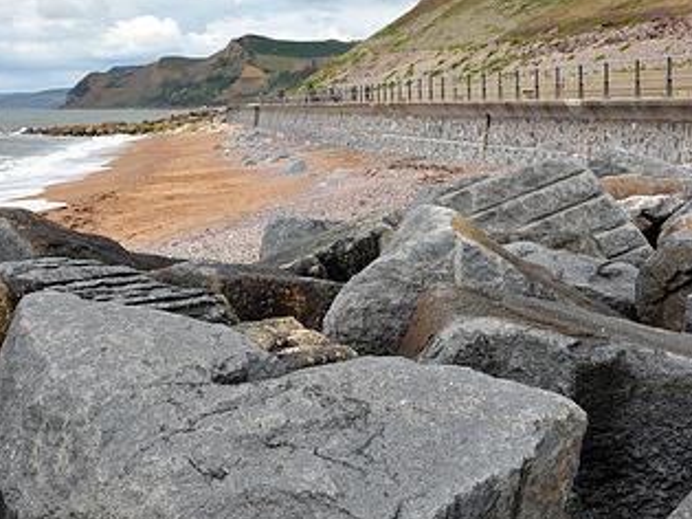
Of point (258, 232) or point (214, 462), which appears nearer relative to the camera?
point (214, 462)

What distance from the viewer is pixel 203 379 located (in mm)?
4407

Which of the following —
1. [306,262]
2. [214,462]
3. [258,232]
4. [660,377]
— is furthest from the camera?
[258,232]

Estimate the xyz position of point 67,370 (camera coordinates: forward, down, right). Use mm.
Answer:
(4426, 386, -975)

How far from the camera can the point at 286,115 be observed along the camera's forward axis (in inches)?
2667

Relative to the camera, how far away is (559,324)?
5.48m

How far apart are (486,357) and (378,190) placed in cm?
2076

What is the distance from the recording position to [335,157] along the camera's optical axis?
1648 inches

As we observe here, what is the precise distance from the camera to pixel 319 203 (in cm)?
2486

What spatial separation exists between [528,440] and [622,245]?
219 inches

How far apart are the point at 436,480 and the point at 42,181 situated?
3798cm

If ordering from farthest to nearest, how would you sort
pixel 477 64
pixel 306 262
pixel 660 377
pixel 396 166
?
pixel 477 64 → pixel 396 166 → pixel 306 262 → pixel 660 377

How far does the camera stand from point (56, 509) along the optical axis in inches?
165

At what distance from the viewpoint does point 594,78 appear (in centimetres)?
3704

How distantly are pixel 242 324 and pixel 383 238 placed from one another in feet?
7.54

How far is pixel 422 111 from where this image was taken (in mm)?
37398

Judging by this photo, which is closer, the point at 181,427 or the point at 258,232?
the point at 181,427

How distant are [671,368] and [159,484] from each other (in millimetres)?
2346

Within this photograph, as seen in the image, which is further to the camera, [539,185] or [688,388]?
[539,185]

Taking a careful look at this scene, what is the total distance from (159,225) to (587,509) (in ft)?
65.3

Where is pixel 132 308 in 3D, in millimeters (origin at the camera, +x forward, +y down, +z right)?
(4951, 193, -835)

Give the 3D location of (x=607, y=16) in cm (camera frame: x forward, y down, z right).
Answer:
(6945, -1355, 1460)

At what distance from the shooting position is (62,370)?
443cm
